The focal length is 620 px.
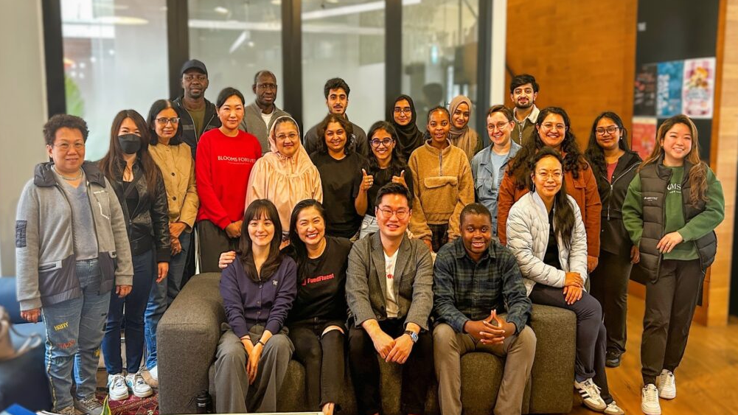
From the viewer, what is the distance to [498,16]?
5310 mm

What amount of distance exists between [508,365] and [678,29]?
3251 millimetres

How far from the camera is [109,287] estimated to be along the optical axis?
2925 mm

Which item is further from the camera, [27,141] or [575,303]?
[27,141]

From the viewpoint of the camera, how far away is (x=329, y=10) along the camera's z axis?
17.4ft

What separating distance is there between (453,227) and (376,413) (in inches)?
46.5

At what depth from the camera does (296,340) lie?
2958 mm

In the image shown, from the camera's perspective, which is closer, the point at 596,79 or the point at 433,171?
the point at 433,171

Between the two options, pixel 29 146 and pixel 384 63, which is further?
pixel 384 63

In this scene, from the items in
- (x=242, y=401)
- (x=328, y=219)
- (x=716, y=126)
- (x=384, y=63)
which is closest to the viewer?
(x=242, y=401)

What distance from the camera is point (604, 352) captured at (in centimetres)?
323

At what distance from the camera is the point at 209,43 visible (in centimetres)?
509

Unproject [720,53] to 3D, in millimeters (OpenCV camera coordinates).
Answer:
(2485, -1089, 4360)

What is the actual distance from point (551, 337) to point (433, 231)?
930mm

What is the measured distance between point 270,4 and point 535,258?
3263 mm

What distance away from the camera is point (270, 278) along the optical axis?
9.81ft

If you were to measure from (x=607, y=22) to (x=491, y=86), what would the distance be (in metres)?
1.31

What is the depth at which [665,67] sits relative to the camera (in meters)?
4.88

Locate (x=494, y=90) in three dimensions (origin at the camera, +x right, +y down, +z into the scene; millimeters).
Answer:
(1087, -1016, 5357)

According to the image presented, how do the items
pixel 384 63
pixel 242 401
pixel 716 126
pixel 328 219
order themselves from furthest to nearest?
pixel 384 63 → pixel 716 126 → pixel 328 219 → pixel 242 401

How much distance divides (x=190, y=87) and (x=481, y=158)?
179 centimetres

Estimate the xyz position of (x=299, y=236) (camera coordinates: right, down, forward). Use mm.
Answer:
(-345, 143, 3081)

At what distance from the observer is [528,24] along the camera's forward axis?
672cm
